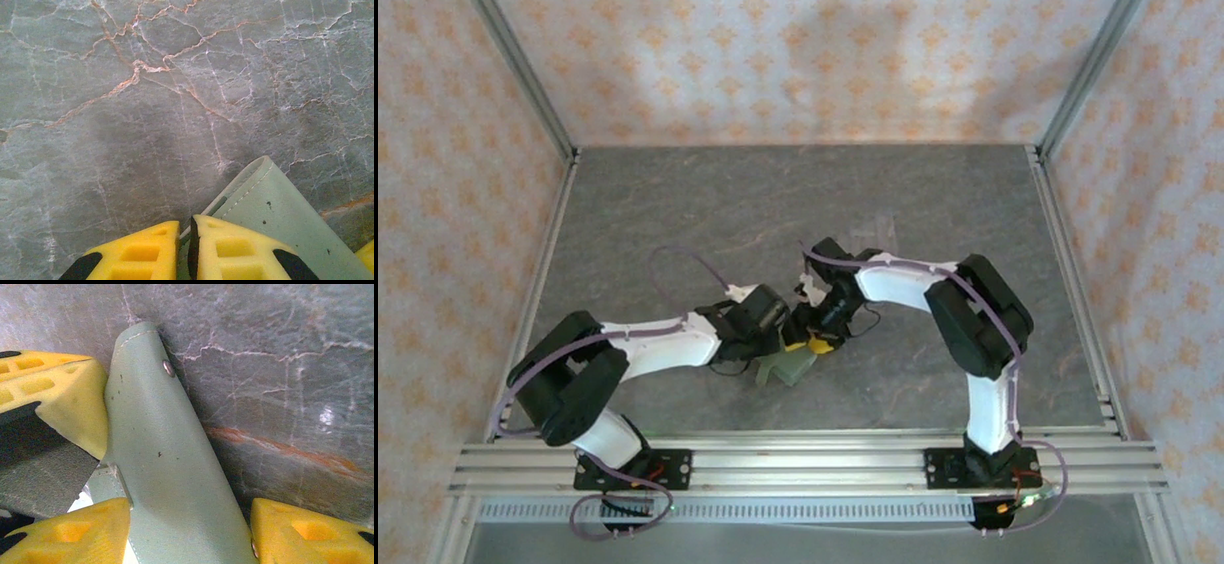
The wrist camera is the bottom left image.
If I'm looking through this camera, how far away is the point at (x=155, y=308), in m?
About 0.076 metres.
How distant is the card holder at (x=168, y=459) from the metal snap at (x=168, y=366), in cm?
About 3.1 centimetres.
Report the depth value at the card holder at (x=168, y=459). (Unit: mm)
About 76 millimetres.
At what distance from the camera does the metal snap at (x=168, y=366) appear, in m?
About 0.075 metres.
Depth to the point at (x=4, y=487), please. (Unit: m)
About 0.071 metres.
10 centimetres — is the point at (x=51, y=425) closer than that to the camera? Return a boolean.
True
